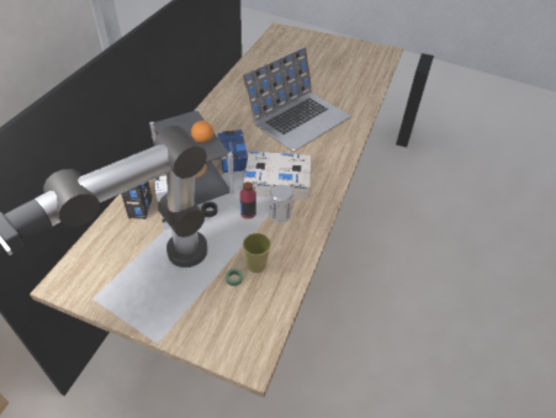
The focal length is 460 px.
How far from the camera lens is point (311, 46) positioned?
232.4cm

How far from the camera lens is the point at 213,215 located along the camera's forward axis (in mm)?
1521

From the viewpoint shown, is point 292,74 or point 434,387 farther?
point 434,387

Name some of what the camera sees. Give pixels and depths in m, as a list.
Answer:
- cup (257, 247): 1.386 m
- bottle (248, 201): 1.461 m
- can (281, 204): 1.445 m
- box (237, 149): 1.659 m

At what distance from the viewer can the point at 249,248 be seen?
1377 millimetres

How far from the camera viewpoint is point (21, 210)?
99.0 cm

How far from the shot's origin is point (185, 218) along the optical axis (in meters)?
1.24

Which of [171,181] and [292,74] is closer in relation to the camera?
[171,181]

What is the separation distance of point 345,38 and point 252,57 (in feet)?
1.73

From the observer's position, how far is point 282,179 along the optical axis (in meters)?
1.56

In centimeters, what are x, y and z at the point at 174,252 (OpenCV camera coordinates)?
(-30.9, 12.8, 137.9)

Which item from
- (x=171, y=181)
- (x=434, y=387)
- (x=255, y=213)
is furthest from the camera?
(x=434, y=387)

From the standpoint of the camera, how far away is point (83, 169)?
1663mm

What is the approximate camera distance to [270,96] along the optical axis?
1.86m

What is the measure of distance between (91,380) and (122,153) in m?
1.02

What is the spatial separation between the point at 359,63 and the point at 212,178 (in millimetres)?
1043

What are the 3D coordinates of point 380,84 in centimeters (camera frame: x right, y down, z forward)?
(46.7, -56.9, 209.8)

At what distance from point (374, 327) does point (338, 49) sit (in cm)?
138.4
